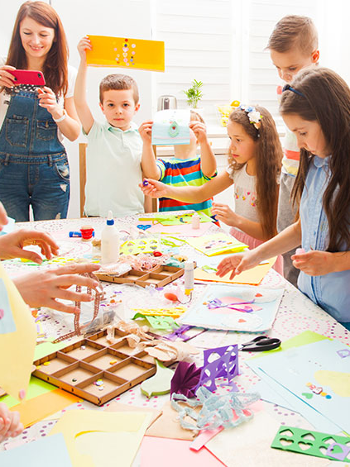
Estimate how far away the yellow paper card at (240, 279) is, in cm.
152.0
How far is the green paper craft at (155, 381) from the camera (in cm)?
96.4
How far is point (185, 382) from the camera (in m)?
0.927
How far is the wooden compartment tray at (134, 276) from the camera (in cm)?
152.1
